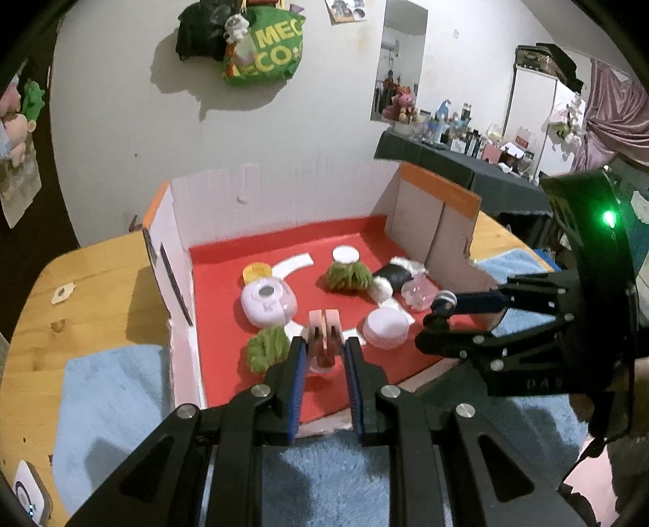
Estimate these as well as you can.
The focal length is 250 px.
Of the point at <390, 243> and the dark-clothed side table at <466, 170>, which lies nearer to the camera? Use a full sentence.
Measured from the camera, the closer of the point at <390, 243> and the dark-clothed side table at <466, 170> is the point at <390, 243>.
What margin of depth does the point at <241, 110> have over the point at <479, 267> in centimetres? Use a full sentence.
Behind the point at <479, 267>, at a greater camera distance, sits the point at <241, 110>, by 68.7cm.
Note to self: check how much farther the point at <137, 196> is from the camera than the point at <252, 406>. (Unit: centimetres) Use a full sentence.
The difference in camera distance, the point at <137, 196> minus the point at <252, 406>, is 88.1cm.
